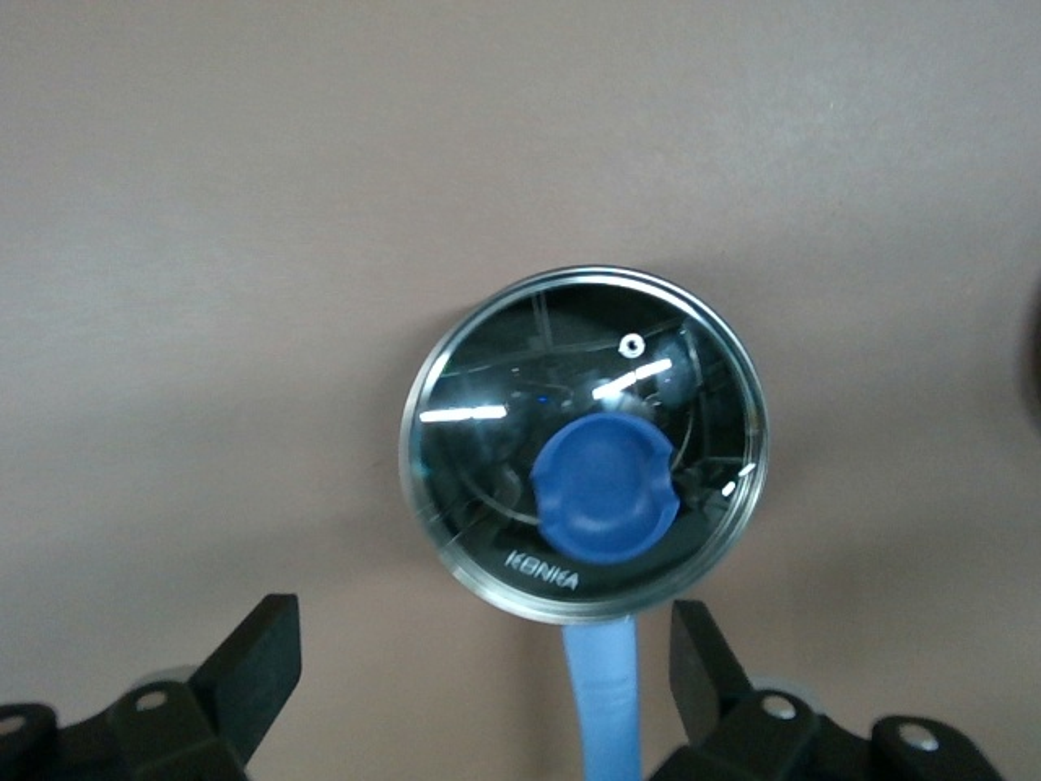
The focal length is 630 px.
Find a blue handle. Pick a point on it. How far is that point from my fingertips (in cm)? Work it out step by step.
Where the fingertips would meet: at (486, 635), depth ≈ 16.4 cm
Blue handle: at (605, 708), depth ≈ 31.6 cm
Forward = object depth - fingertip depth = 31.6 - 16.4 = 15.2 cm
Right of the fingertips ≈ 5.1 cm
Down from the fingertips ≈ 9.5 cm
Straight-line distance = √(forward² + right² + down²) = √(15.2² + 5.1² + 9.5²) = 18.6 cm
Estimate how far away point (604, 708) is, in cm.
31.6
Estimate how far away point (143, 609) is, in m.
0.39
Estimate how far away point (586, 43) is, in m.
0.34
